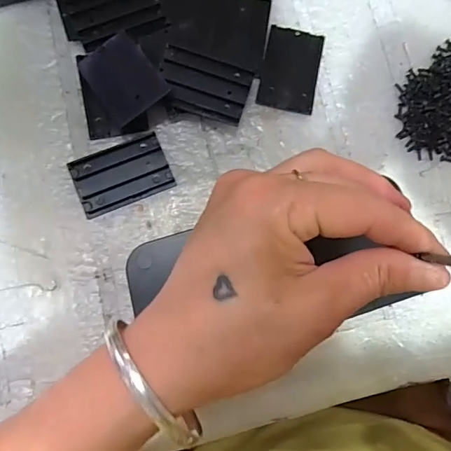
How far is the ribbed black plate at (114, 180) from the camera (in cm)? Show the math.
Edges: (76, 192), (165, 157)
Real size ≈ 5.6 cm
Apparent size = sqrt((165 - 76)^2 + (192 - 157)^2) = 96 px
Focal length ≈ 450 px
Distance from the camera = focal length * real size / apparent size = 450 * 5.6 / 96 = 26.2 cm
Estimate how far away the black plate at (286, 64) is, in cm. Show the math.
Edges: (298, 30), (282, 110)
Real size ≈ 5.2 cm
Apparent size = sqrt((298 - 282)^2 + (110 - 30)^2) = 82 px
Distance from the camera = focal length * real size / apparent size = 450 * 5.2 / 82 = 28.5 cm
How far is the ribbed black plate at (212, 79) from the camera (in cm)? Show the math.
Edges: (159, 66), (248, 97)
Real size ≈ 5.5 cm
Apparent size = sqrt((248 - 159)^2 + (97 - 66)^2) = 94 px
Distance from the camera = focal length * real size / apparent size = 450 * 5.5 / 94 = 26.3 cm
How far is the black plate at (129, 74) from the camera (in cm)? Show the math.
Edges: (98, 47), (145, 111)
Real size ≈ 4.6 cm
Apparent size = sqrt((145 - 98)^2 + (111 - 47)^2) = 79 px
Distance from the camera = focal length * real size / apparent size = 450 * 4.6 / 79 = 26.2 cm
